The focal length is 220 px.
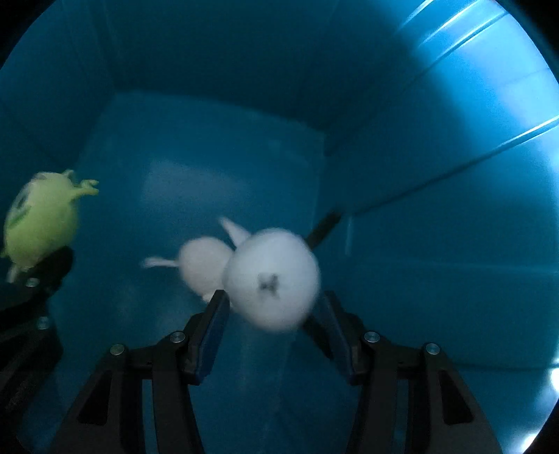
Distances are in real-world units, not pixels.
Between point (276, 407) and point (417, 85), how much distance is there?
32.5cm

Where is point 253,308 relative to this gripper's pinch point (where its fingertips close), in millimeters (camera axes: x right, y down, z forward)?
(-12, -1, -25)

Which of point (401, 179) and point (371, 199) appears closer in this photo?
point (401, 179)

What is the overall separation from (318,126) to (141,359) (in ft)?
0.853

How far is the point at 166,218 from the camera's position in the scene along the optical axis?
0.177 metres

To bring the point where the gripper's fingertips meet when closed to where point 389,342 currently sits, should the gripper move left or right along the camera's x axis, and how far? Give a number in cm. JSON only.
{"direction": "right", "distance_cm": 4.4}

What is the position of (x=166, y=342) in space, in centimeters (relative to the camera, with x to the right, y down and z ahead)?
(-4.2, 4.1, 6.9)

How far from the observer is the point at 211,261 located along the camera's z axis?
0.491ft

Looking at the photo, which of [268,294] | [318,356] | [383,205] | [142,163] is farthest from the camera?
[142,163]

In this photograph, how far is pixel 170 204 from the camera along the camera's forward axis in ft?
0.588

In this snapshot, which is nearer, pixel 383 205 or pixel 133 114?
pixel 383 205

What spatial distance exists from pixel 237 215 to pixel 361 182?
111mm

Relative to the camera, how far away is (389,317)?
103mm

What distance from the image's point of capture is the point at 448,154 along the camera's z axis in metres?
0.084

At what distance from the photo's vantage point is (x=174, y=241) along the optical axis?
177 mm

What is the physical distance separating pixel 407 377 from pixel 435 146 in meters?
0.122

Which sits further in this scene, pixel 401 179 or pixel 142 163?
pixel 142 163

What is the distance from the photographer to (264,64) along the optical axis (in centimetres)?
15.6

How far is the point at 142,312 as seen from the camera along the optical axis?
161 millimetres

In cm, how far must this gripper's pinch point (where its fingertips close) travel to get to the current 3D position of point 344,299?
5.2

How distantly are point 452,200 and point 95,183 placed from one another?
11.35 inches

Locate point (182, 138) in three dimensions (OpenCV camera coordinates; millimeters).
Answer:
(-93, -101, 188)

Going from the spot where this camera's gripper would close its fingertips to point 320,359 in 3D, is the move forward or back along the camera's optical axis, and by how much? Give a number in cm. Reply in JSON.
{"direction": "forward", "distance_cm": 2.1}

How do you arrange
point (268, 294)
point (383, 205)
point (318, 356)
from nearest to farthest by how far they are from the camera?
point (268, 294)
point (383, 205)
point (318, 356)

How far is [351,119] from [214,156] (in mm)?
142

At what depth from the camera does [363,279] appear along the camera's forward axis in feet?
0.439

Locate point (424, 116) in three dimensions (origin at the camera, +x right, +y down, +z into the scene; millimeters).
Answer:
(99, -81, 100)
